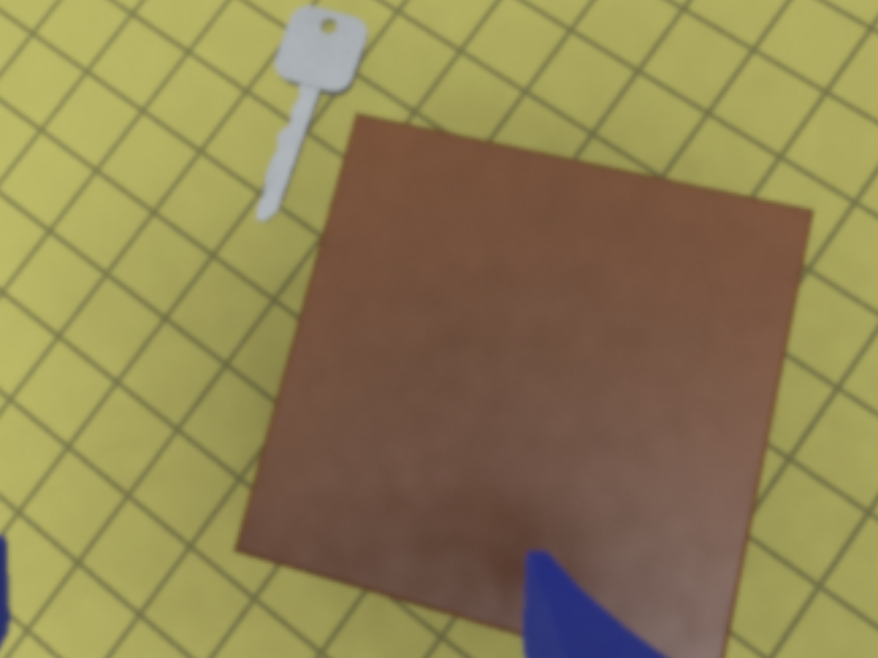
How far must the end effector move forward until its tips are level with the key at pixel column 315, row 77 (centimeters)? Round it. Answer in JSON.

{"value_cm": 15}

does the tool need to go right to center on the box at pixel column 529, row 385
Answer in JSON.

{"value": true}

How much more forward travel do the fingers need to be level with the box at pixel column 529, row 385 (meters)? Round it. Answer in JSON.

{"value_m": 0.04}

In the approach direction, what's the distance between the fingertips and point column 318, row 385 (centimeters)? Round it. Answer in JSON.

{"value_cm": 5}

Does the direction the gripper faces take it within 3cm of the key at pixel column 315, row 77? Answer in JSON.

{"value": false}

